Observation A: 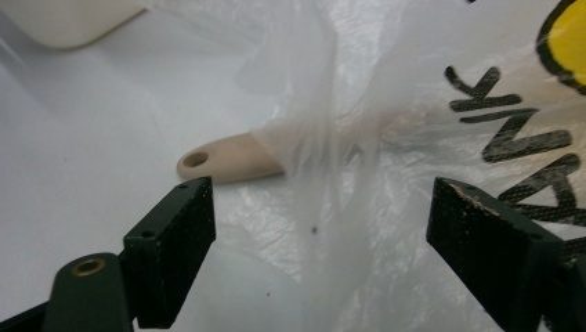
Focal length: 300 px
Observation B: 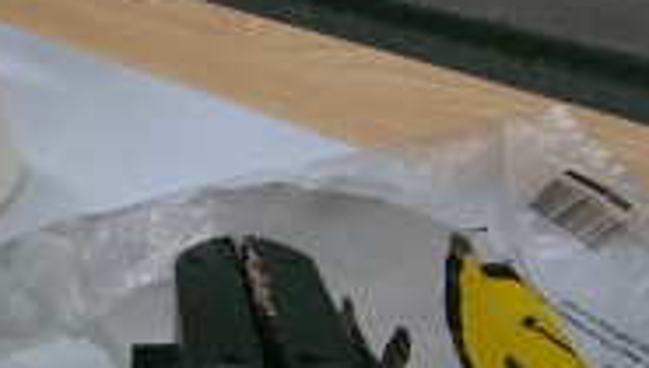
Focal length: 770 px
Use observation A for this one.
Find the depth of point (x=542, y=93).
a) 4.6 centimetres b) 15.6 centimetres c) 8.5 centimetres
b
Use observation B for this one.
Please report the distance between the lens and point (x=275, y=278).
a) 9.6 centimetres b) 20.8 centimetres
a
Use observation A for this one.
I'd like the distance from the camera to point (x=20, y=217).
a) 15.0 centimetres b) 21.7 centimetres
a
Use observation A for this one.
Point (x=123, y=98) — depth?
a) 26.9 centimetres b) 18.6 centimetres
b
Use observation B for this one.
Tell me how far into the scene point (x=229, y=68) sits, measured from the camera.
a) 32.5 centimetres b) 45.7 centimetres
b
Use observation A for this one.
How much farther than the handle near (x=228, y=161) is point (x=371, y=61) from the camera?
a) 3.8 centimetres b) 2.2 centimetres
a
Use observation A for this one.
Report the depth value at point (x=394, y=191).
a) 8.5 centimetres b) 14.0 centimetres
b
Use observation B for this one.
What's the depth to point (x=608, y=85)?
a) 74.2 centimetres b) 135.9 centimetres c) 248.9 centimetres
b
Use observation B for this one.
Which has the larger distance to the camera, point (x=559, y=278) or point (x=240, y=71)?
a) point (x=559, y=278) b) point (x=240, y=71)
b
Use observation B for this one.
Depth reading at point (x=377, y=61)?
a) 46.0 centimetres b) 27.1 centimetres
a
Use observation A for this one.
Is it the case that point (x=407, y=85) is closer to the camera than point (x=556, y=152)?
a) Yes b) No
b
